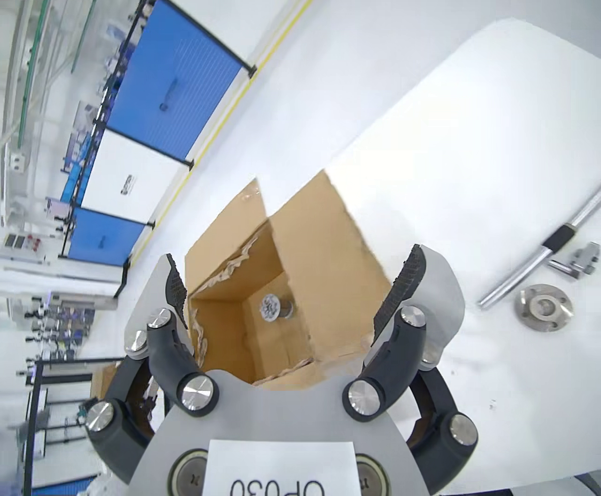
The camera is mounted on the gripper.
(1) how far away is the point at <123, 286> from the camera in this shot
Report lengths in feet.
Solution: 13.9 feet
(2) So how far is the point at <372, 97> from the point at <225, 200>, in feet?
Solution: 5.1 feet
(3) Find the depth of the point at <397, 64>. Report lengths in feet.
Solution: 3.8 feet
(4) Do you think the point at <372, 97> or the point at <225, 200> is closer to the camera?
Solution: The point at <372, 97>
